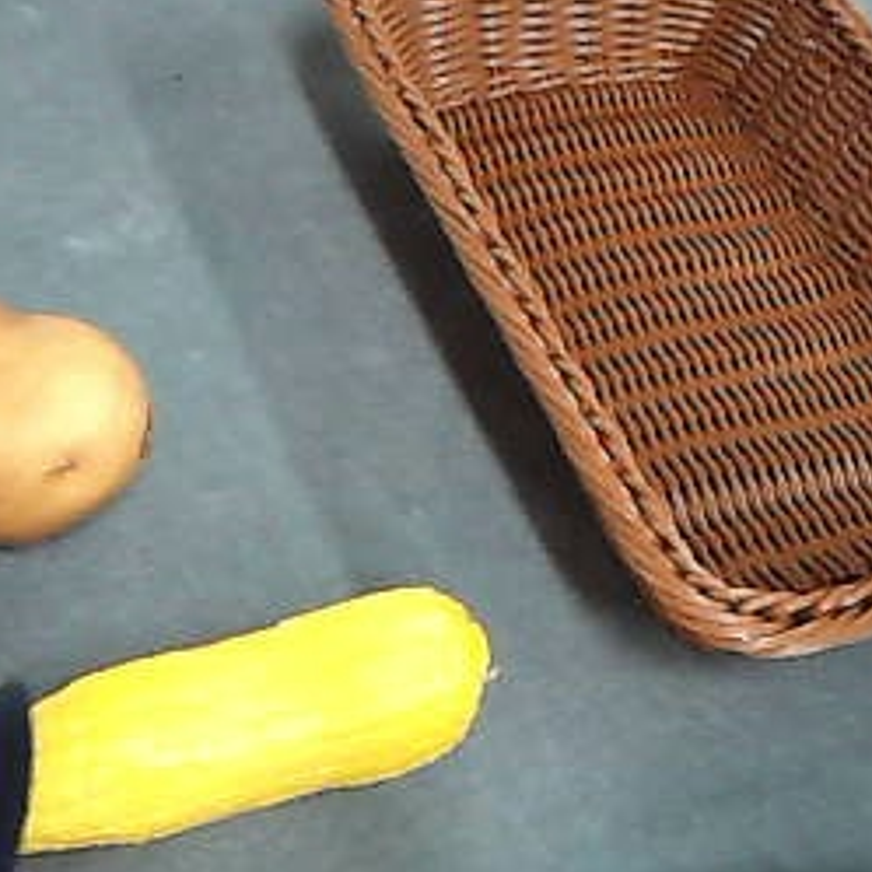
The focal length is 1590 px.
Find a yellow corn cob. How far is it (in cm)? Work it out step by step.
Location: (341, 698)
Endpoints: (227, 641), (269, 804)
Apparent span = sqrt((269 - 227)**2 + (804 - 641)**2) = 168 px
Physical span ~ 4.0 cm
Distance = focal length * physical span / apparent span = 1590 * 4.0 / 168 = 37.9 cm
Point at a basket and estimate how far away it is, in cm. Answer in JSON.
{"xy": [845, 411], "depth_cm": 52.8}
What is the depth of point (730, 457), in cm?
50.5
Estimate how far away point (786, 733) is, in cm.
45.5
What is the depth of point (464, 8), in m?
0.566
